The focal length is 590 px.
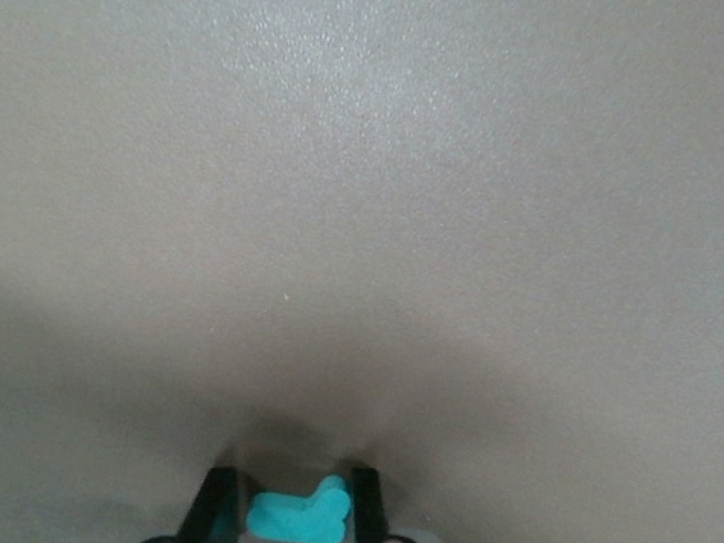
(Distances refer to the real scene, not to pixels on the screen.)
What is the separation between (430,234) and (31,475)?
11.8cm

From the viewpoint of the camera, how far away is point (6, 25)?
0.438 feet

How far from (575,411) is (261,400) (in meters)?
0.080

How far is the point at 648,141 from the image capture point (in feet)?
0.485

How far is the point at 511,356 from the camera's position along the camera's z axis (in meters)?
0.151

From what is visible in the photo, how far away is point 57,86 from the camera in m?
0.138

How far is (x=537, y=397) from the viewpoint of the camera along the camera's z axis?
0.152 metres

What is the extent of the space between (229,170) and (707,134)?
11.5cm

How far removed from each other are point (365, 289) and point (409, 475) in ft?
0.162

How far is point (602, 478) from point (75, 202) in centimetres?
15.0

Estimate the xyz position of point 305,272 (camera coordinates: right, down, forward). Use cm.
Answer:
(-1.4, 0.0, 14.6)

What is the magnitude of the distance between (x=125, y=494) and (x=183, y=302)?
5.2 centimetres

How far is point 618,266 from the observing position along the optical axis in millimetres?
150

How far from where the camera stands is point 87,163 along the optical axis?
0.140 m

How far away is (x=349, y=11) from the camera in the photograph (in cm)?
13.8

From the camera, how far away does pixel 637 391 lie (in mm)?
152

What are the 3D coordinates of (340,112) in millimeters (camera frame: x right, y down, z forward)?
(-5, -38, 143)

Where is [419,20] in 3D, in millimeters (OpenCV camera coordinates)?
(13, -58, 139)
